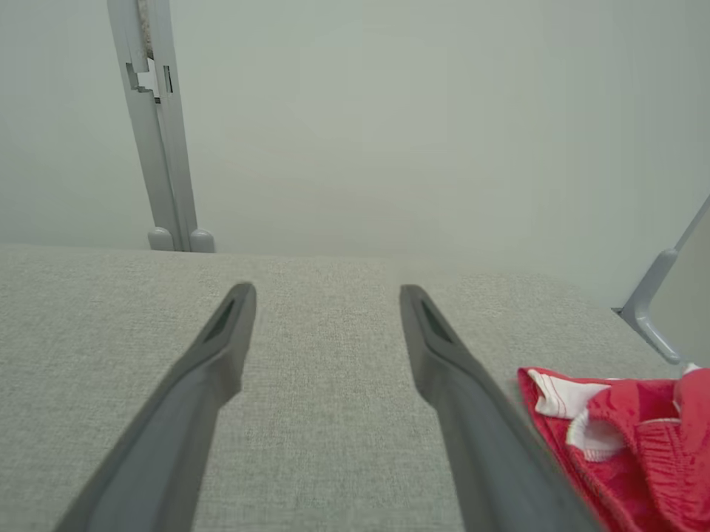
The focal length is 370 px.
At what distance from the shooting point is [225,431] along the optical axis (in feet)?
0.642

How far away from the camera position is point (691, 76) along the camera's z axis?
573 mm

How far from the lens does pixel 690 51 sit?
553mm

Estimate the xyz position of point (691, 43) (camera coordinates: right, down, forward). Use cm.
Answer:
(48.1, -31.8, 54.7)

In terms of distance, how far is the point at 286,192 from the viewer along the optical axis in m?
0.594

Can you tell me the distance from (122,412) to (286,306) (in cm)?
13.5

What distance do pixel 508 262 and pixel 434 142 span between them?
0.280 m

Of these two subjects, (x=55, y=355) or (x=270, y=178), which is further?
(x=270, y=178)

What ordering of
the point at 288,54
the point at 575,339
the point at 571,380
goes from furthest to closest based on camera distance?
the point at 288,54, the point at 575,339, the point at 571,380

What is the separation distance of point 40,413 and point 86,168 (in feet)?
1.618

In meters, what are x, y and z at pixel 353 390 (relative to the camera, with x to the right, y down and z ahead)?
(-0.002, 0.079, 0.234)

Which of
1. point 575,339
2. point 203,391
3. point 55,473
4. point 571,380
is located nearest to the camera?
point 203,391

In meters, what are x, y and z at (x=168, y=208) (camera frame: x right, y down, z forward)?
(-0.315, -0.097, 0.587)

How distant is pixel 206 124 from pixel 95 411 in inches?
17.82

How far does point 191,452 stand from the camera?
0.207ft

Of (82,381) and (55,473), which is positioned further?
(82,381)

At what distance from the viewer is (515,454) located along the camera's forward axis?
6.5 cm

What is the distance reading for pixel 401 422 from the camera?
222 millimetres

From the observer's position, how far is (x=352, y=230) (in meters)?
0.645

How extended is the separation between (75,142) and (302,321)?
50.6 centimetres

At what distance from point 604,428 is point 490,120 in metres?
0.474

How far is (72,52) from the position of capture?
1.480ft

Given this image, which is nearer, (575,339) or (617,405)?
(617,405)
